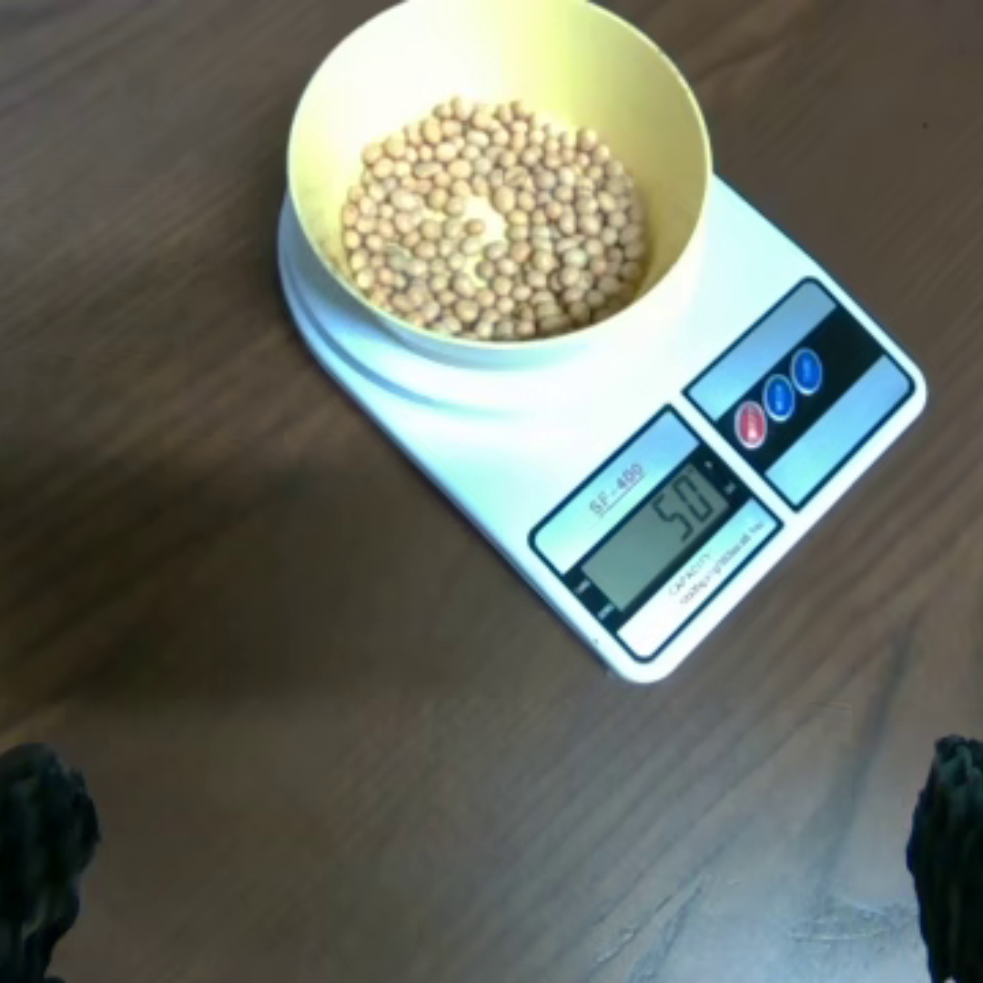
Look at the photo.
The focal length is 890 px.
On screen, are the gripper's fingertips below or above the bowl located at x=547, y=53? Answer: below
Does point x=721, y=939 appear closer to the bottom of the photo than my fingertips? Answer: yes
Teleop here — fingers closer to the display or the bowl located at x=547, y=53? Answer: the display
